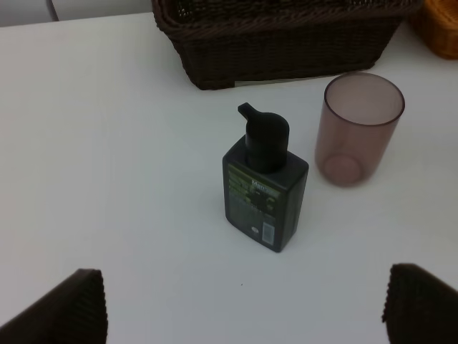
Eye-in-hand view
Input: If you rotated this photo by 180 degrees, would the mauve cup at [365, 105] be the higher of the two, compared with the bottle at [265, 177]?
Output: No.
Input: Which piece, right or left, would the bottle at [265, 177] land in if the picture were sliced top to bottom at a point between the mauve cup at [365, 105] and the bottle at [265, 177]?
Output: Left.
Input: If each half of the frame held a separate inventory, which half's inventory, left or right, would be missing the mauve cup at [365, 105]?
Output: Left.
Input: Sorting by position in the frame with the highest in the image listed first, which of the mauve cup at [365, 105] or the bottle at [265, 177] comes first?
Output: The mauve cup.
